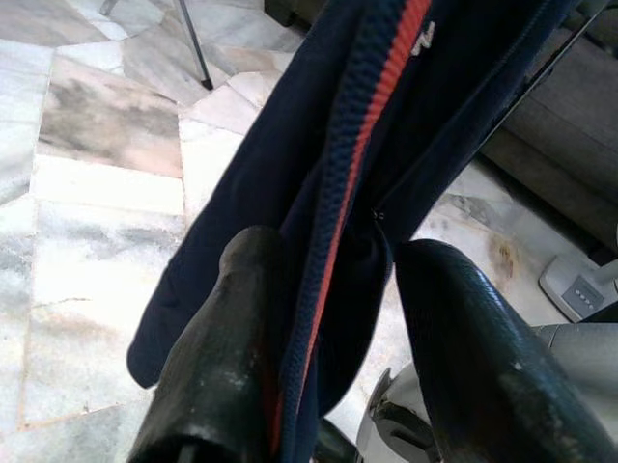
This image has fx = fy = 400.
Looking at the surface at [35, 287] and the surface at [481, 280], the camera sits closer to the surface at [481, 280].
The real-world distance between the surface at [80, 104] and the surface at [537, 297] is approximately 143 cm.
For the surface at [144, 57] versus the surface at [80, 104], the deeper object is the surface at [144, 57].
